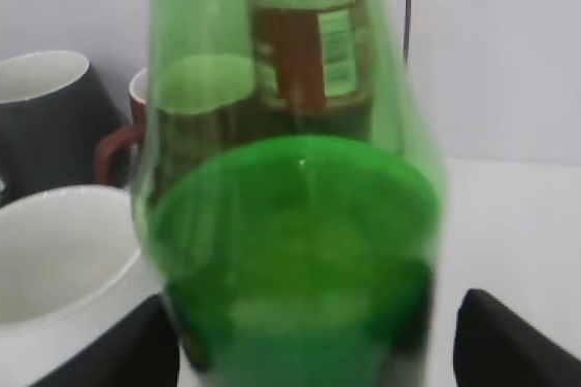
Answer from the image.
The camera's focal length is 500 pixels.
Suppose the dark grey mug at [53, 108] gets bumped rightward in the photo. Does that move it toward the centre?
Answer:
Yes.
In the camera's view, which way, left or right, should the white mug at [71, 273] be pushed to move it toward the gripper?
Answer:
Right.
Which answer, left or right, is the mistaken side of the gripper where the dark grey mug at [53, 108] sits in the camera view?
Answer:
Right.
